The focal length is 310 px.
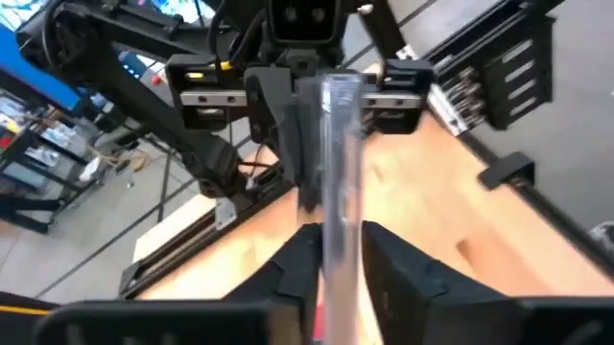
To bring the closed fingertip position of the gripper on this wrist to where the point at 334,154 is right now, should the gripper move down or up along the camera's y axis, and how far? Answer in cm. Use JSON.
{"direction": "up", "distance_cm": 2.6}

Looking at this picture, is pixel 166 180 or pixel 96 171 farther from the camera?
pixel 96 171

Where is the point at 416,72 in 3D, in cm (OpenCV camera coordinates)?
(6.9, -6.7, 20.0)

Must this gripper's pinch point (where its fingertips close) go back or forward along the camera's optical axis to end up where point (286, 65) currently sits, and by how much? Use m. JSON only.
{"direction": "forward", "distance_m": 0.098}

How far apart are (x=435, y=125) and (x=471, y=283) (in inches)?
17.96

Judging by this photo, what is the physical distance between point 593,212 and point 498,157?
0.871m

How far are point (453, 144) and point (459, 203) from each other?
97 mm

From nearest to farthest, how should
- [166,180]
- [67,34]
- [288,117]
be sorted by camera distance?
[288,117] < [67,34] < [166,180]

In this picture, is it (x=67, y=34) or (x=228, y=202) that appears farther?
(x=228, y=202)

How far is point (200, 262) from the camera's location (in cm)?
62.2

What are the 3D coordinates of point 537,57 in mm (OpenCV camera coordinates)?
(369, -192, 497)

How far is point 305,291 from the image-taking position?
6.2cm

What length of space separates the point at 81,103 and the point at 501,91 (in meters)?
1.093

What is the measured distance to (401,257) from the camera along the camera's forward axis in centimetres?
7.7

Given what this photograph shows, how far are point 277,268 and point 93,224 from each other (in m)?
4.459

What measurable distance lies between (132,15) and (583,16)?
1763 mm

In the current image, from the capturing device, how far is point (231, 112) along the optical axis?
21.6 cm

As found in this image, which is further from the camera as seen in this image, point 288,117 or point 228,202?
point 228,202

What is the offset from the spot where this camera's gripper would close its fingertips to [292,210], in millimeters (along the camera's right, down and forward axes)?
(-41, 41, 444)

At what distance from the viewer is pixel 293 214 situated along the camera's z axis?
21.55 inches

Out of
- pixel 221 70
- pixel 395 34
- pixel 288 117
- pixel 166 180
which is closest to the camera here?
pixel 288 117

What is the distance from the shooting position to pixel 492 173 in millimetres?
378

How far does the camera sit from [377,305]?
0.291 ft

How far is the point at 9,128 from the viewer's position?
386.4 centimetres

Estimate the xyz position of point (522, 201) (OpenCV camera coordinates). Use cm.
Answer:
(24.2, 2.8, 35.0)

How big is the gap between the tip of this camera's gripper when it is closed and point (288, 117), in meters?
0.089

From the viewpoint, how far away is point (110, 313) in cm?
3.6
